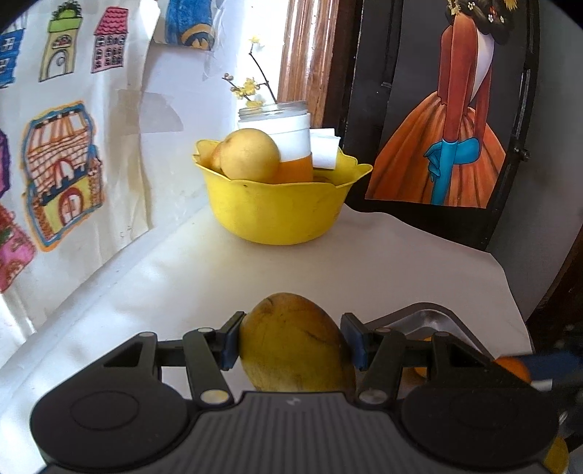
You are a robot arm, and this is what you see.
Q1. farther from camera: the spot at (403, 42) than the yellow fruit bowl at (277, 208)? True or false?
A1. true

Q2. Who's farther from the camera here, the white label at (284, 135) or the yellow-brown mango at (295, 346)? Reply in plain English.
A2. Of the white label at (284, 135) and the yellow-brown mango at (295, 346), the more remote from the camera is the white label.

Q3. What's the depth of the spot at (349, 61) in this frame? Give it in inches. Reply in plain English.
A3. The spot at (349, 61) sits 18.7 inches from the camera.

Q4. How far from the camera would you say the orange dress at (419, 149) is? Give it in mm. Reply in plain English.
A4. From where the picture was taken, the orange dress at (419, 149) is about 645 millimeters away.

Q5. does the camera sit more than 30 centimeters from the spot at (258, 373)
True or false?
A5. false

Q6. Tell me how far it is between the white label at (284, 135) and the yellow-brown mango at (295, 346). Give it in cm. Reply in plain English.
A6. The distance from the white label at (284, 135) to the yellow-brown mango at (295, 346) is 21.9 centimeters.

